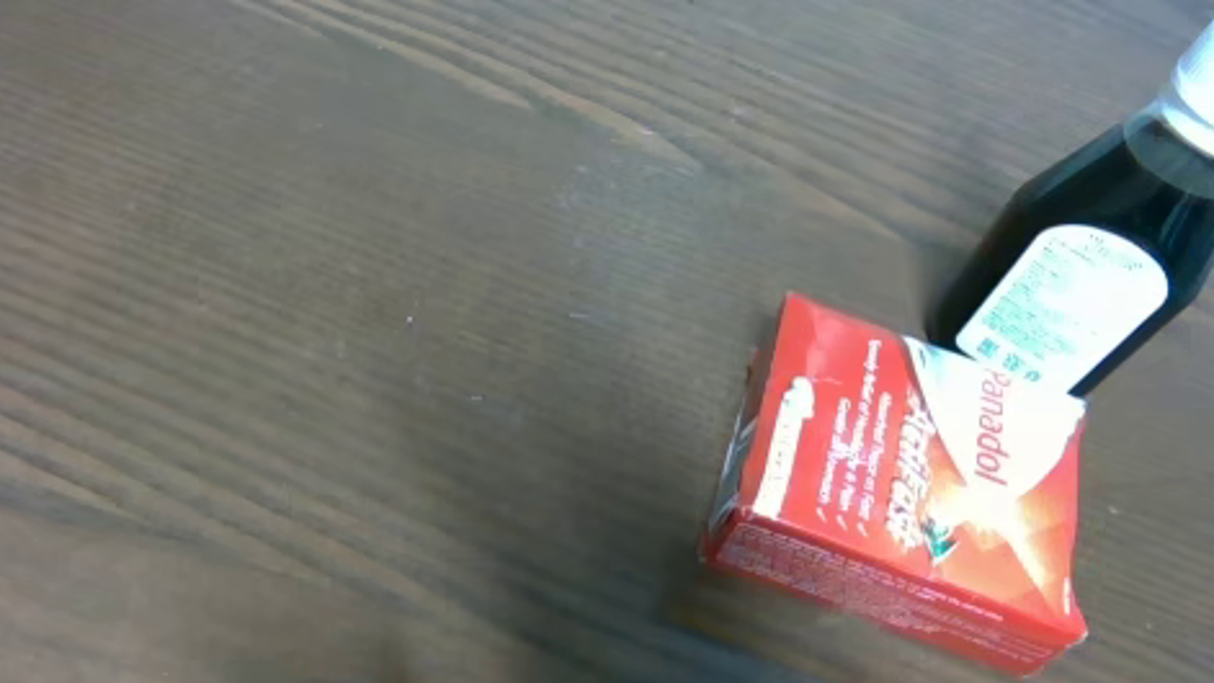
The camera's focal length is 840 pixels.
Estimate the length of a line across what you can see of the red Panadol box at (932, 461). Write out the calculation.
Physical size ≈ 7.2 cm
Edge pixels: (875, 620), (969, 361)
Size in pixels = √((969 − 875)² + (620 − 361)²) = 276 px
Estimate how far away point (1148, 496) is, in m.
0.252
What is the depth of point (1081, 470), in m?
0.252
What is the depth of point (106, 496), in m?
0.194
